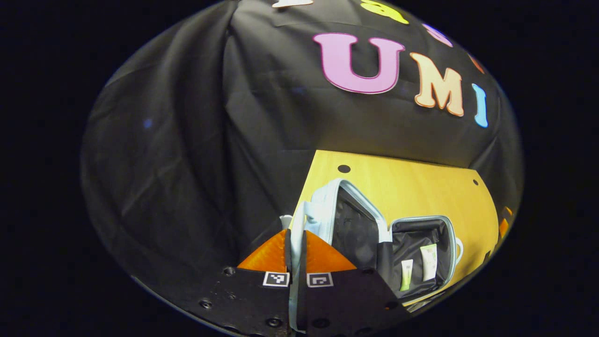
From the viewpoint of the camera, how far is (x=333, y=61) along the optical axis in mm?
381

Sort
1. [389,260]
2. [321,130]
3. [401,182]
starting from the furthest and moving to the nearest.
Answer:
1. [321,130]
2. [401,182]
3. [389,260]

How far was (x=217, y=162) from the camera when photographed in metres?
0.527

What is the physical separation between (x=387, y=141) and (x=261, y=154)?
595 millimetres

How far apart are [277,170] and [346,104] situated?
1.644ft

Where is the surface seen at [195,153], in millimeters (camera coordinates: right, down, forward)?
(-348, -72, 413)

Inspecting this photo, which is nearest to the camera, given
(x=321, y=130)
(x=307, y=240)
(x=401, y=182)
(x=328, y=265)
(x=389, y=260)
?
(x=328, y=265)

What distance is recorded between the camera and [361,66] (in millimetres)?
365

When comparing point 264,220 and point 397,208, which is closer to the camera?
point 397,208

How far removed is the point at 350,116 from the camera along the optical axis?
53.9cm

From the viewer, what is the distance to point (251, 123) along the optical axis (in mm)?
608

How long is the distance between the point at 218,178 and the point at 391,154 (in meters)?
0.764

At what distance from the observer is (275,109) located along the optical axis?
0.578 meters

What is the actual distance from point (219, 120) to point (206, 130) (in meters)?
0.082

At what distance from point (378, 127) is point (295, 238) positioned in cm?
59.4

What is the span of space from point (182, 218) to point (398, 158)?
0.922 m

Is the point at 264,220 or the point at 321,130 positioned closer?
the point at 321,130

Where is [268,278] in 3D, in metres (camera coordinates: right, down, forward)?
(-0.016, 0.065, 0.060)

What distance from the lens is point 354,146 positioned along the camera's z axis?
2.083 feet

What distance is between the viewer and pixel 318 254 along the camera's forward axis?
9.3cm

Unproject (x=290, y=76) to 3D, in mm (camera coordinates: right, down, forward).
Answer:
(-31, -416, 462)

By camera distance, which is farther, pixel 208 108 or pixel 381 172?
pixel 381 172

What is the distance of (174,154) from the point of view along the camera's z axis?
0.329 meters
